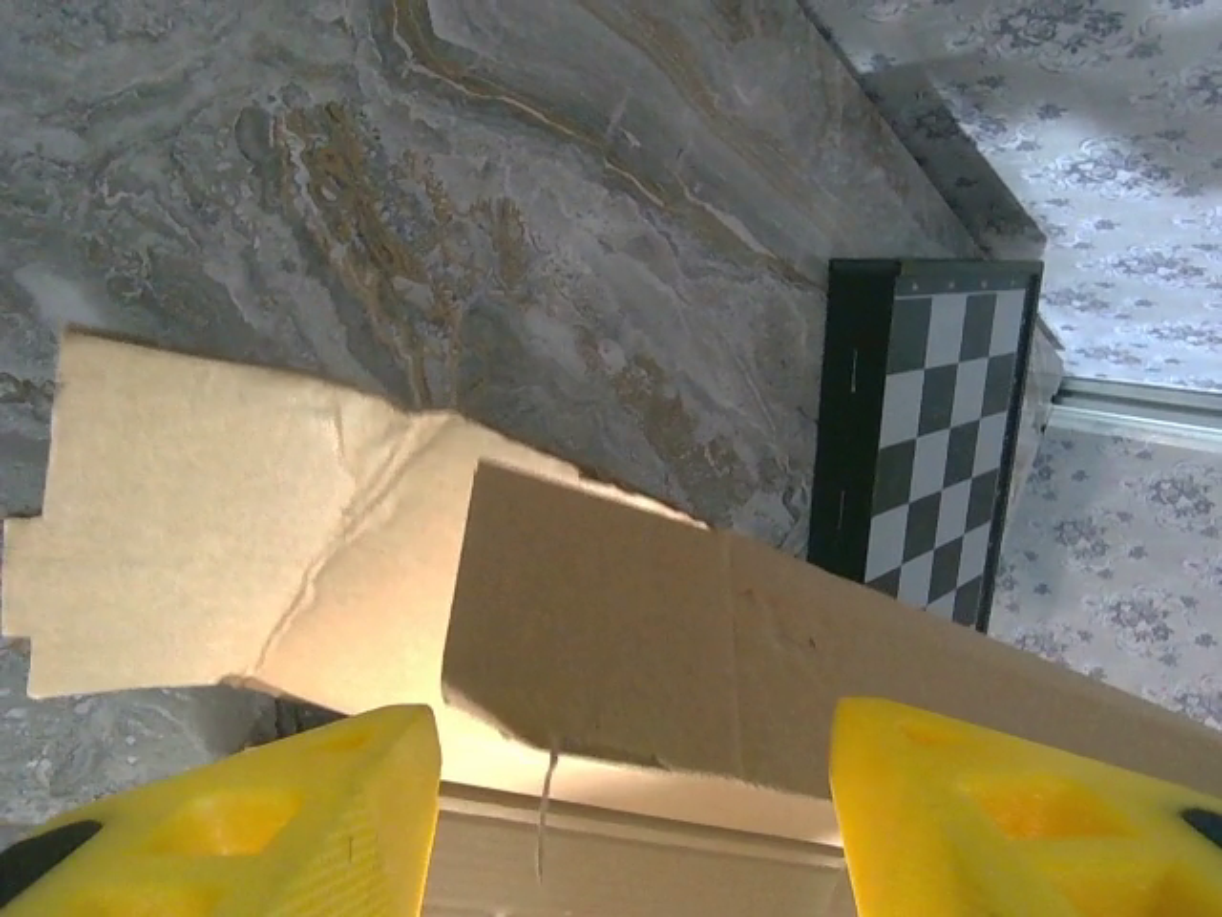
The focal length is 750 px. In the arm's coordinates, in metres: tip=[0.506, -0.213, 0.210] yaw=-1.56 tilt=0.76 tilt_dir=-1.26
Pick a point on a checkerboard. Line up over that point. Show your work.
Checkerboard: pixel (927, 344)
Going straight down, the gripper lands at: (229, 470)
Offset right in the image ≈ 0.350 m
Offset up in the image ≈ 0.017 m
Image right, in the arm's axes = (cos(yaw), sin(yaw)) = (cos(-1.56), sin(-1.56)) = (0.011, -1.000)
Image up, in the arm's axes = (-sin(yaw), cos(yaw)) = (1.000, 0.011)
Move = offset right × image right + offset up × image up = 0.350 × (0.011, -1.000) + 0.017 × (1.000, 0.011) = (0.021, -0.350) m
Goal = tip + move = (0.506, -0.213) + (0.021, -0.350) = (0.527, -0.563) m
Length of the move = √(0.021² + (-0.350)²) = 0.351 m
Lined up before moving (within 0.02 m)? 0.351 ≥ 0.02, so no
